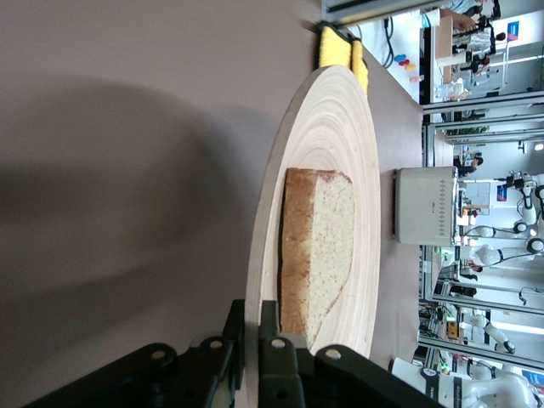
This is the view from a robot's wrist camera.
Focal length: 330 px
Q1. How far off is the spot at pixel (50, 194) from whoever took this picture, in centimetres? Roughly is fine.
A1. Around 20 cm.

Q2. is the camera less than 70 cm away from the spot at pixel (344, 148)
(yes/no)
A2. yes

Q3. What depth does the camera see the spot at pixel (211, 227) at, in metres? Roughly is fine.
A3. About 0.32 m.

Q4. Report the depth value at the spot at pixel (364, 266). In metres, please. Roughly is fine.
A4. Roughly 0.35 m from the viewpoint.

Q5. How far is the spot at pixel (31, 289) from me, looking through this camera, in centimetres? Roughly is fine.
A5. Approximately 19 cm.

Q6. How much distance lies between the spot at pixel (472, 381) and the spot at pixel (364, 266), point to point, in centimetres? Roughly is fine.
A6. That's roughly 95 cm.

